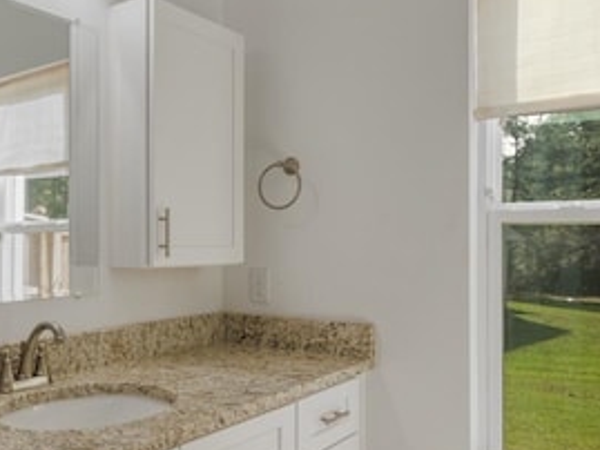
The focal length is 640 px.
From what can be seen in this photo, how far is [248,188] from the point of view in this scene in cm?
233

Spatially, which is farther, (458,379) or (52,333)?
(458,379)

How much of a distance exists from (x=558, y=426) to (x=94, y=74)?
1.65 metres

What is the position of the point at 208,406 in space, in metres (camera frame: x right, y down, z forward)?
(-0.21, 0.40, 1.40)

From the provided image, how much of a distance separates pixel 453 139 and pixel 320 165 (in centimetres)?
43

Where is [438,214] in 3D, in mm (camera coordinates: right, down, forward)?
(382, -27, 1998)

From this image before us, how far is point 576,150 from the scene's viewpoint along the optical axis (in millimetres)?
1950

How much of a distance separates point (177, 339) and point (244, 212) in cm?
51

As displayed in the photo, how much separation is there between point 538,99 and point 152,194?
3.54 ft

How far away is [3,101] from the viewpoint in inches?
61.0

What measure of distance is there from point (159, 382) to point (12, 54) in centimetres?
94

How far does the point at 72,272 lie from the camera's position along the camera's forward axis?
1737 mm

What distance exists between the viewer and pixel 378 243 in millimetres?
2087

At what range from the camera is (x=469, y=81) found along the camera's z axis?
1.97 m

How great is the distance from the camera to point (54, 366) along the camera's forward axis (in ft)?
5.35

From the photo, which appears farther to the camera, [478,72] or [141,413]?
[478,72]

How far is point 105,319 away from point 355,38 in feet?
3.87

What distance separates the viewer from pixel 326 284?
2.16m

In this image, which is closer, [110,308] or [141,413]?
[141,413]

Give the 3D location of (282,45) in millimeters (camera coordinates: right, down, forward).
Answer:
(-79, -614, 2253)

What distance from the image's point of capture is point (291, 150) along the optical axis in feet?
7.33
